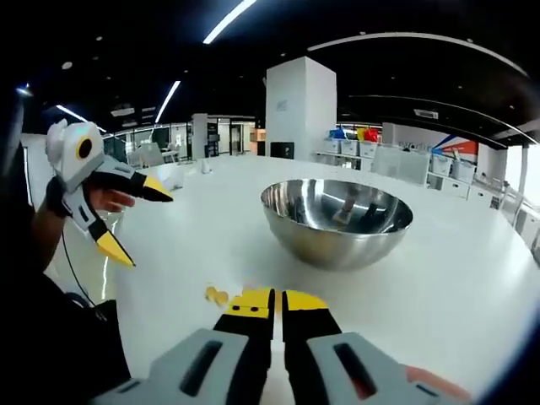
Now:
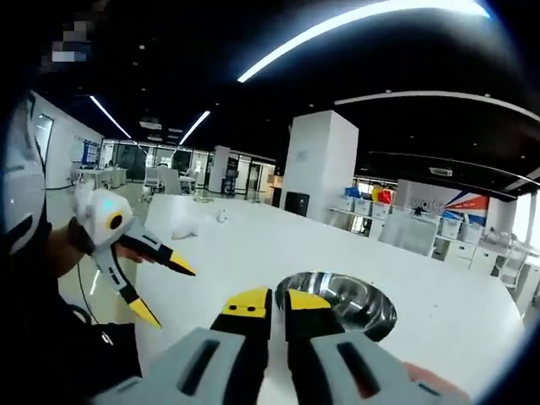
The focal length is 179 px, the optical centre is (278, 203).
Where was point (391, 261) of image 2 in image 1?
[387, 187]
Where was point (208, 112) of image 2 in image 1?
[179, 82]
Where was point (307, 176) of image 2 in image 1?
[289, 125]
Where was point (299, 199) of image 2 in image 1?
[285, 148]
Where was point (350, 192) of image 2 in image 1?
[335, 134]
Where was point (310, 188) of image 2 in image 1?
[293, 136]
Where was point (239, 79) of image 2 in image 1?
[205, 41]
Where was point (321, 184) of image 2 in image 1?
[305, 130]
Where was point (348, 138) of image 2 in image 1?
[326, 83]
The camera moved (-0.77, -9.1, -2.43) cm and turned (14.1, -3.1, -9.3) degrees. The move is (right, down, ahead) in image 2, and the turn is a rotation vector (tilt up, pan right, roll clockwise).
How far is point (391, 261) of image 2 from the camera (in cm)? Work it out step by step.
Match in image 1: (387, 187)
Lens distortion: too large to triangulate
Depth: about 66.4 cm
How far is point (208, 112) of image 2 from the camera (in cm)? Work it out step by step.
Match in image 1: (179, 82)
Lens distortion: too large to triangulate
Depth: about 392.7 cm
